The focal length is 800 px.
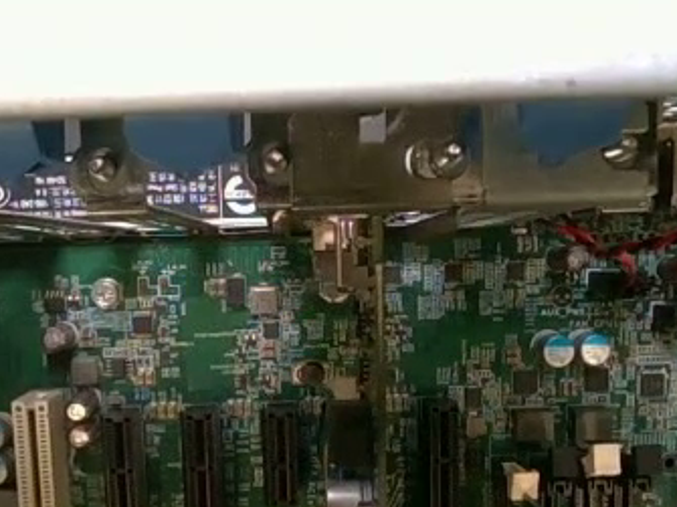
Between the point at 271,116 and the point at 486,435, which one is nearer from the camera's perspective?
the point at 271,116

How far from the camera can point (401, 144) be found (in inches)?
3.80

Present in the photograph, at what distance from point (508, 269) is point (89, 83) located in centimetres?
16.7

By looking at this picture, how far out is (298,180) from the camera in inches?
3.78

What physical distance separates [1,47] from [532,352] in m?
0.177

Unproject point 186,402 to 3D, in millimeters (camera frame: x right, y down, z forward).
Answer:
(-40, 39, 203)

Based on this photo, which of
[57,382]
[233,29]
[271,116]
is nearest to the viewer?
[233,29]

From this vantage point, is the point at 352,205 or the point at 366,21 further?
the point at 352,205

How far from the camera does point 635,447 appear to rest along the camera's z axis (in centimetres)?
19.4

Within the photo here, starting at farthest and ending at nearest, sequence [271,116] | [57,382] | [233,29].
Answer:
[57,382] → [271,116] → [233,29]

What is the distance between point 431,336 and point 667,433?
0.068m

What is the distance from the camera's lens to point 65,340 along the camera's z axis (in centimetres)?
19.4

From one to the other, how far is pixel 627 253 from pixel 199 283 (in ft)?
0.356

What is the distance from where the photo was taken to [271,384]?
20.4 cm

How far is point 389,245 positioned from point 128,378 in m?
0.076

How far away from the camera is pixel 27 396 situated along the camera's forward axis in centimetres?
19.2

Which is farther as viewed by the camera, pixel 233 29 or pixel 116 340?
pixel 116 340

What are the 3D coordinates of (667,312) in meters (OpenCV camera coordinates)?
(0.084, 0.015, 0.208)

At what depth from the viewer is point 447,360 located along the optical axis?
0.207 m

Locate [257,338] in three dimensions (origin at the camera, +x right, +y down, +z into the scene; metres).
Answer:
(-0.021, 0.022, 0.204)

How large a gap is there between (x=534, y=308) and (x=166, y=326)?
0.095 meters

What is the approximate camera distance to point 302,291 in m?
0.205

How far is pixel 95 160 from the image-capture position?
92 mm
